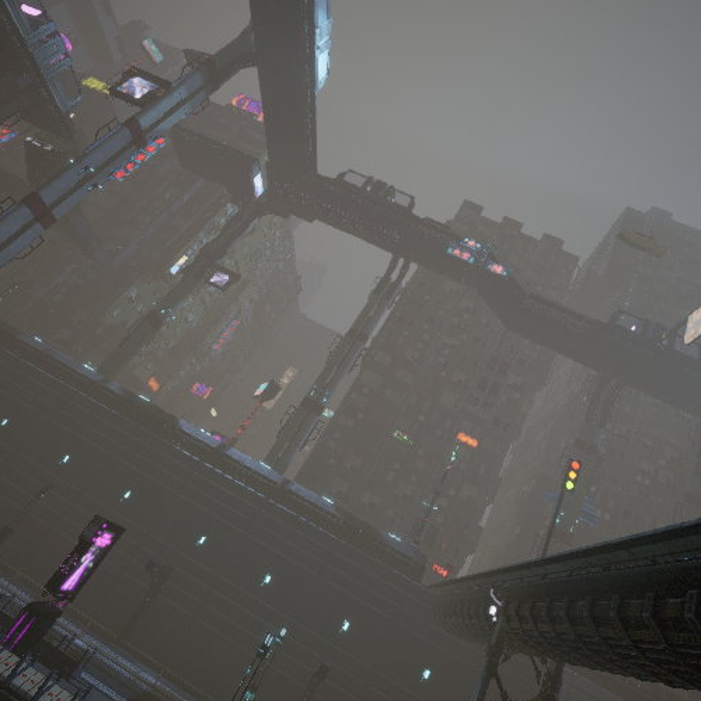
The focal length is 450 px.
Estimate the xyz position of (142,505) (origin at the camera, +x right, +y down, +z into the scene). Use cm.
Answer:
(-1516, 1140, 3242)

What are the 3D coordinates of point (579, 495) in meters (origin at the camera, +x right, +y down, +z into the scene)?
(20.47, 13.00, 38.52)

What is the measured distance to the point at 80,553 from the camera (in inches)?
726

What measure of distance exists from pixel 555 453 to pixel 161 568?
159ft

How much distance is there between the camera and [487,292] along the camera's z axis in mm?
46355

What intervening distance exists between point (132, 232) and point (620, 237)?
55.5 m

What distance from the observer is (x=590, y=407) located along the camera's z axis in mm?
42737

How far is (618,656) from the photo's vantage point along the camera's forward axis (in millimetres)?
11217

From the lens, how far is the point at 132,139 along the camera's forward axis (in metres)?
33.8

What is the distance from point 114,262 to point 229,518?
38.9 meters

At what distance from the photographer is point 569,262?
62.4m

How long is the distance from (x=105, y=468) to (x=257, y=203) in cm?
3268

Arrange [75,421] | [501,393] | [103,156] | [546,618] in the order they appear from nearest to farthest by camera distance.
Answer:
[546,618]
[103,156]
[75,421]
[501,393]

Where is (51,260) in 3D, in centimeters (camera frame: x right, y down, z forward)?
(-3569, -1057, 5573)

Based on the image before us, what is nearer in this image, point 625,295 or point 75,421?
point 75,421

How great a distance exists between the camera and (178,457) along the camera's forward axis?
112 feet

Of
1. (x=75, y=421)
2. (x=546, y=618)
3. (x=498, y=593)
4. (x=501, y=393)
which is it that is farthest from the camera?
(x=501, y=393)

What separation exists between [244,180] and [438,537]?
43236 millimetres

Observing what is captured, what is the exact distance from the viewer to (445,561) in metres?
41.5

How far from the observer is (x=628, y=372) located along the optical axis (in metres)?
41.6

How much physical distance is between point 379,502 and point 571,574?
30.5m

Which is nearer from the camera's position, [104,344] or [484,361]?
[484,361]

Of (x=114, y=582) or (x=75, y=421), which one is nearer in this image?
(x=114, y=582)
